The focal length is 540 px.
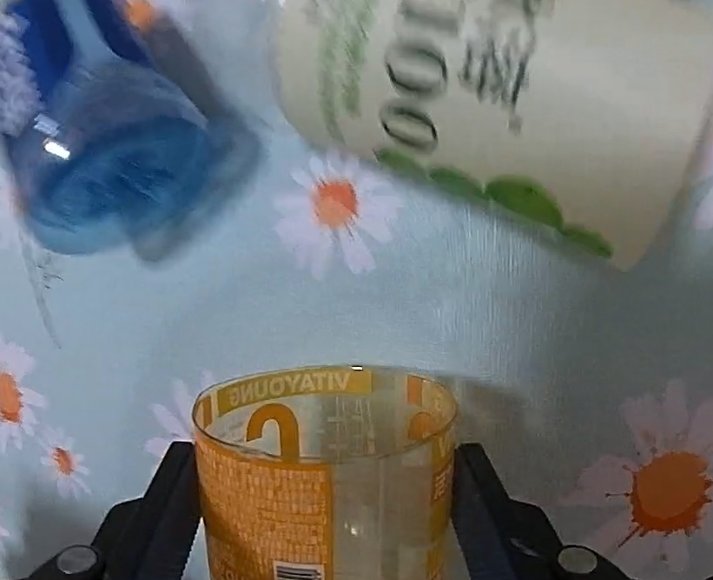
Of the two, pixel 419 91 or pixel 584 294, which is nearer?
pixel 419 91

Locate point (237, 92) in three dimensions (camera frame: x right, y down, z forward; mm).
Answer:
(-39, -67, 168)

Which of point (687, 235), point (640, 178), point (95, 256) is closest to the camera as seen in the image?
point (640, 178)

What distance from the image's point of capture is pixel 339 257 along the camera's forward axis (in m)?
0.156

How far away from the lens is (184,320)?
0.582ft

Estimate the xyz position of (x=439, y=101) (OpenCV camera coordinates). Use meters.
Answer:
(0.014, -0.032, 0.087)

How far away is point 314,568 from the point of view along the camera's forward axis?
88mm

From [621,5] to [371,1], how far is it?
0.142 ft

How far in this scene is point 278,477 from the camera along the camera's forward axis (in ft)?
0.287

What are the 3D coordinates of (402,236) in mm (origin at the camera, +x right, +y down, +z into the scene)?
(13, -15, 150)

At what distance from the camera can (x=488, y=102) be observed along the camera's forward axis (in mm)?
82

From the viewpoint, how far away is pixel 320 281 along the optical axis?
15.9cm

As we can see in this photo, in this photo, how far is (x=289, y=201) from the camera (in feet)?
0.531

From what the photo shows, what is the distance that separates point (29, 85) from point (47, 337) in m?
0.123

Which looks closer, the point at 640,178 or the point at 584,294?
the point at 640,178

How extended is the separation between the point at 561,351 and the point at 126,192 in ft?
0.433

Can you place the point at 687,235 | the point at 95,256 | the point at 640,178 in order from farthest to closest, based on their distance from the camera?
the point at 95,256, the point at 687,235, the point at 640,178

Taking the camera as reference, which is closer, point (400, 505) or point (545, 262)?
point (400, 505)

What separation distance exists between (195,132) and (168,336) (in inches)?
2.91

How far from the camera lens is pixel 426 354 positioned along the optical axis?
0.148 metres

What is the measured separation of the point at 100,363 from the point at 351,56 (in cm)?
16.1

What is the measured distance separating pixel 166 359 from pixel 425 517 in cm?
11.9

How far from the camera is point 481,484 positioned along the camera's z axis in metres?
0.095
